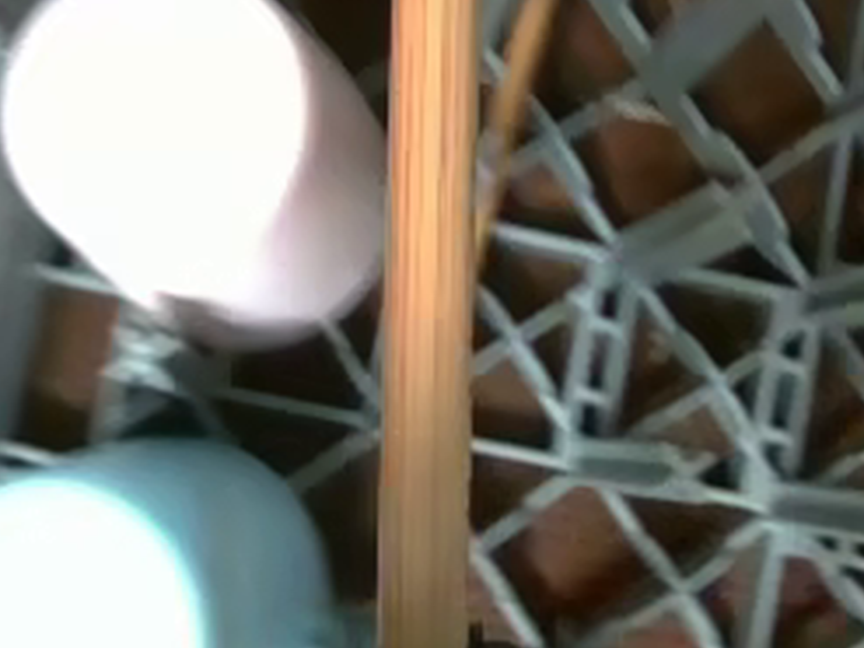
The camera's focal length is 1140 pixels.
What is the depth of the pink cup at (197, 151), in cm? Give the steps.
Actual span: about 5.8 cm
Edges: (92, 265), (307, 34)
Span in the image = sqrt((307 - 92)^2 + (265 - 34)^2) = 316 px
Distance = focal length * actual span / span in the image = 1140 * 5.8 / 316 = 20.9 cm
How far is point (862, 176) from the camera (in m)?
0.308
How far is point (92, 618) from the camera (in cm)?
19.4
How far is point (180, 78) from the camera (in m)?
0.204
